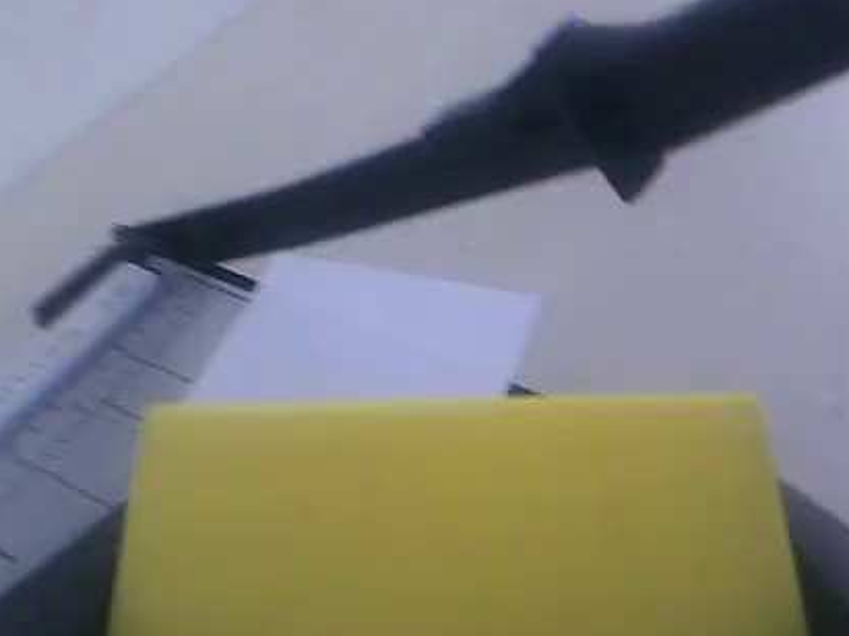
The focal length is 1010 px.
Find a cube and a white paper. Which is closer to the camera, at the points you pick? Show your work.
Cube: at (449, 626), depth ≈ 8.9 cm
White paper: at (387, 331), depth ≈ 35.5 cm
Depths: 8.9 < 35.5
Closer to the camera: cube
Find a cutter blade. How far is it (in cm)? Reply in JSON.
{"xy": [666, 79], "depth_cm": 21.4}
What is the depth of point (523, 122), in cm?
25.0
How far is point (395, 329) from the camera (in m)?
0.358
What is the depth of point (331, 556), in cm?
9.5
